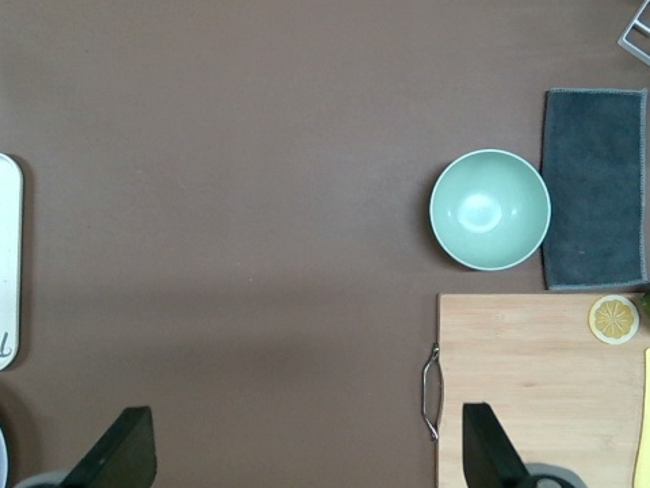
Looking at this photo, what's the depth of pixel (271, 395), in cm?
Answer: 63.8cm.
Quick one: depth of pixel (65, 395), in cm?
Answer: Roughly 65.0cm from the viewpoint.
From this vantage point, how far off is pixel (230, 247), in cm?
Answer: I'd say 63.5cm.
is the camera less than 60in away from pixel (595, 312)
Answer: Yep.
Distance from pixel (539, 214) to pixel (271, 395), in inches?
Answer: Approximately 14.8in.
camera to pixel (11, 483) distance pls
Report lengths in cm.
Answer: I'd estimate 65.8cm.
